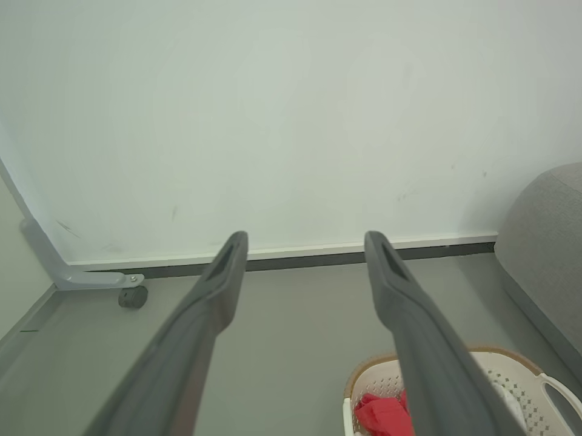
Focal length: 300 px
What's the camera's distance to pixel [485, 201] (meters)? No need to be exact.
0.73 m from the camera.
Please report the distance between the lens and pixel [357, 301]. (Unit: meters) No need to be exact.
The depth is 0.71 m.
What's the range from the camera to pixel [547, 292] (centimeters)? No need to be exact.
Somewhere near 50 cm.
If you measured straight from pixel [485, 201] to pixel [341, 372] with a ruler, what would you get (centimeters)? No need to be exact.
Best guess: 56 cm.
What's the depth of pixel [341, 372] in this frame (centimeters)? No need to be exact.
It's 56 cm away.
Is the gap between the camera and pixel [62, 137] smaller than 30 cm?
nope
